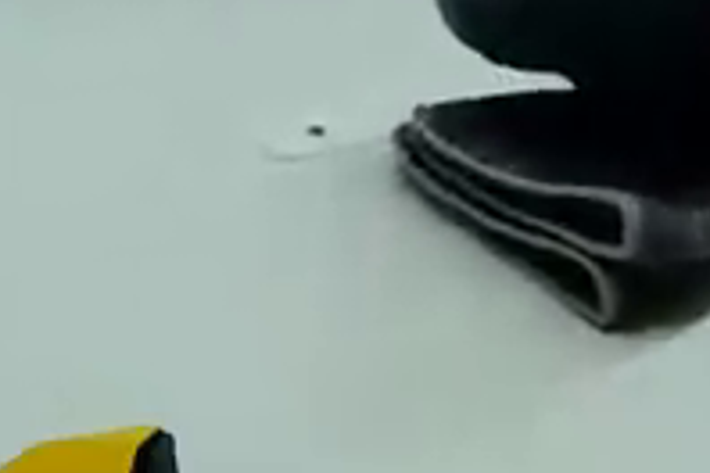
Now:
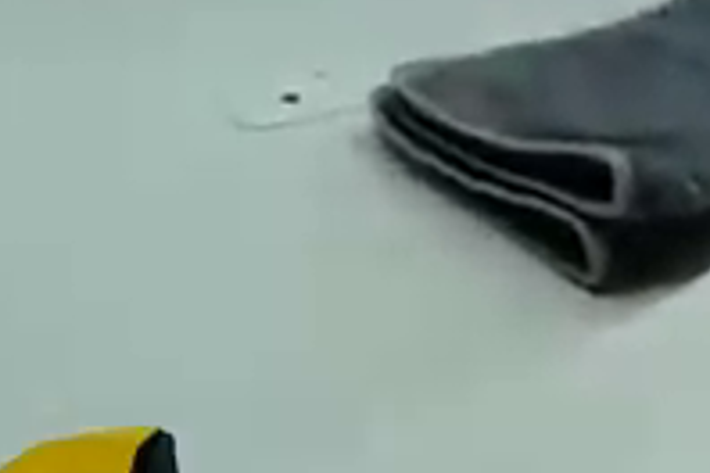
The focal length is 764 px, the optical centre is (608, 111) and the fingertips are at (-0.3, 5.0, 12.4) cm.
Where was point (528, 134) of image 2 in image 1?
[542, 176]
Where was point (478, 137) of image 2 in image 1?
[494, 178]
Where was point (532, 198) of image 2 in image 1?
[545, 239]
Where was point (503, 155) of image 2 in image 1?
[518, 196]
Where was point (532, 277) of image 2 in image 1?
[544, 315]
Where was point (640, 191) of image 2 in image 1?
[649, 235]
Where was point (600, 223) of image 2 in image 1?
[611, 265]
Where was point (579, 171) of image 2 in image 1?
[591, 213]
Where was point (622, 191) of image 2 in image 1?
[632, 235]
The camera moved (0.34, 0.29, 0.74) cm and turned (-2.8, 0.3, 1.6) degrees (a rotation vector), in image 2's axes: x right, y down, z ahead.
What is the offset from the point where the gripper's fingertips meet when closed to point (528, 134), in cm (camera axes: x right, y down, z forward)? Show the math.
In image 1: (542, 176)
Lens distortion: small
Without the rotation = (542, 176) rotated by (2.8, -0.3, -1.6) degrees = (539, 140)
Parallax in x = 539 - 528 = 11 px
Pixels from centre = 539 - 608 = -69 px
Depth = (focal length * move right - pixels from centre * move ahead) / parallax = (764 * 0.34 - (-69) * 0.74) / 11 = (259.76 - (-51.06)) / 11 = 310.82 / 11 = 28.3 cm
Right of the camera = (x - centre x) * depth / focal length = (528 - 608) * 28.3 / 764 = -3.0 cm
Down from the camera = (y - centre y) * depth / focal length = (134 - 111) * 28.3 / 764 = 0.9 cm
From the fingertips = (right, down, depth) - fingertips = (-3.0, 0.9, 28.3) - (-0.3, 5.0, 12.4) = (-2.7, -4.1, 15.9) cm
Between the fingers? no
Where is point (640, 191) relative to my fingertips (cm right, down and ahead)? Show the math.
In image 1: (649, 235)
Lens distortion: small
Without the rotation = (649, 235) rotated by (2.8, -0.3, -1.6) degrees = (648, 196)
Parallax in x = 648 - 640 = 8 px, too small to triangulate
Depth ≈ 24.7 cm
Right of the camera = (x - centre x) * depth / focal length = (640 - 608) * 24.7 / 764 = 1.0 cm
Down from the camera = (y - centre y) * depth / focal length = (191 - 111) * 24.7 / 764 = 2.6 cm
From the fingertips = (right, down, depth) - fingertips = (1.0, 2.6, 24.7) - (-0.3, 5.0, 12.4) = (1.3, -2.4, 12.3) cm
Between the fingers? no
